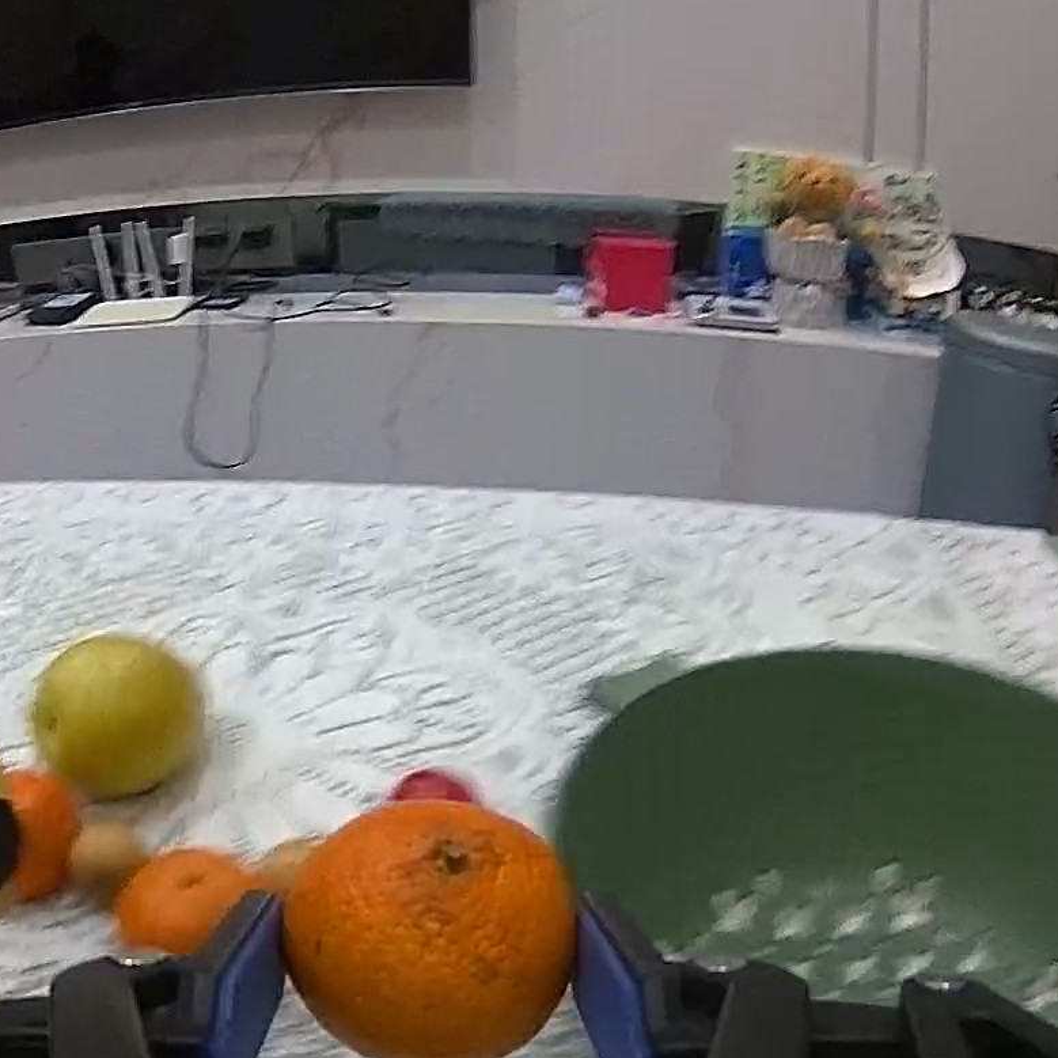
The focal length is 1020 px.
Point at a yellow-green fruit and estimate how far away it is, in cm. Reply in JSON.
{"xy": [118, 710], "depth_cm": 33.8}
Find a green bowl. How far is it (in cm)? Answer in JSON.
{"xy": [865, 822], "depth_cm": 30.4}
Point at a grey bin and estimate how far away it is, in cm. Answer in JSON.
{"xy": [1008, 417], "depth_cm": 126.8}
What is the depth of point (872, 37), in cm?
140.8
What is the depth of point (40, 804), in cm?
31.2
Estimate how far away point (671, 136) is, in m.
1.564
